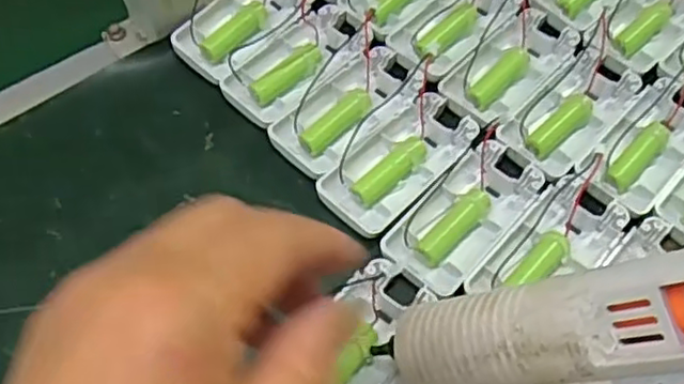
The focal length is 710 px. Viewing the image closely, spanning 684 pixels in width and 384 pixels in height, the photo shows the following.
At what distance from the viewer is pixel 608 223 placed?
37.1cm

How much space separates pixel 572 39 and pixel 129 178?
27.2cm

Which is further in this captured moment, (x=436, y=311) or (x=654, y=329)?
(x=436, y=311)

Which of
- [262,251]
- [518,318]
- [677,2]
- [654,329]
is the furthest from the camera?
[677,2]

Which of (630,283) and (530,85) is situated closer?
(630,283)

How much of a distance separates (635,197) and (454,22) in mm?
150

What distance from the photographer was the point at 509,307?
267 millimetres

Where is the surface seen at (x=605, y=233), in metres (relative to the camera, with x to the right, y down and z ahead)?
(0.137, 0.022, 0.370)

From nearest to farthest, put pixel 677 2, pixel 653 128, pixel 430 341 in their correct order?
1. pixel 430 341
2. pixel 653 128
3. pixel 677 2

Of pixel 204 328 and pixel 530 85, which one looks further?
pixel 530 85

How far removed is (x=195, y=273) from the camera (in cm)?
17.2

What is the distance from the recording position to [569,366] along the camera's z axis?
0.250 m

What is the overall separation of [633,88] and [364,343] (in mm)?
218

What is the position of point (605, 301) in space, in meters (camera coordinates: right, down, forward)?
(0.090, 0.037, 0.242)

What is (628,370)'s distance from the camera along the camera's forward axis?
0.789 ft

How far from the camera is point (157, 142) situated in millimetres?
409

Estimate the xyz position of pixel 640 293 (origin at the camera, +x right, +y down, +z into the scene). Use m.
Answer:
(0.098, 0.033, 0.234)

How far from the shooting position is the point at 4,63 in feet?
2.088

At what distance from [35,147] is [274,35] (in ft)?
0.497

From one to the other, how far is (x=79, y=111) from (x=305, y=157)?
0.447 feet

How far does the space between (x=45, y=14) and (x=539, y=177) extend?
18.85 inches

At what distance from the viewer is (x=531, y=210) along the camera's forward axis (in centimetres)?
36.9

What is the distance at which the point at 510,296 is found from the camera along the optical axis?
0.271 m
